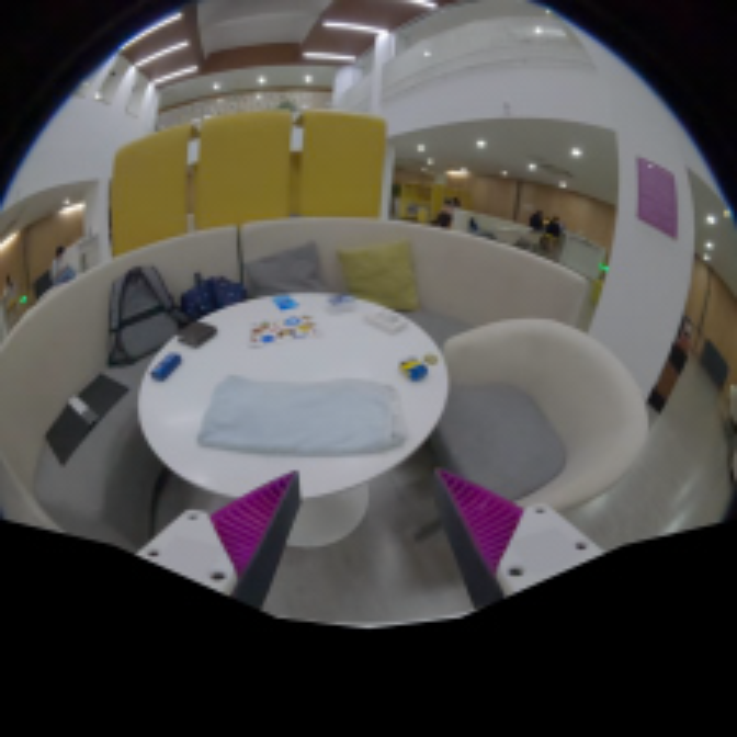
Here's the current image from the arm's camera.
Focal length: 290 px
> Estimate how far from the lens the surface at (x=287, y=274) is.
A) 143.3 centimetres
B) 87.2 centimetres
A
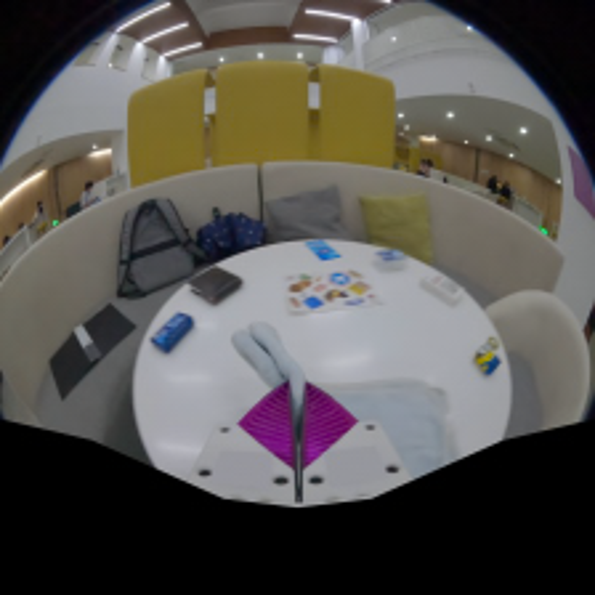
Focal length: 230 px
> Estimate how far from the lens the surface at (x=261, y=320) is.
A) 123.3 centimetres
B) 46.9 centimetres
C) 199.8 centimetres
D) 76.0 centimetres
B
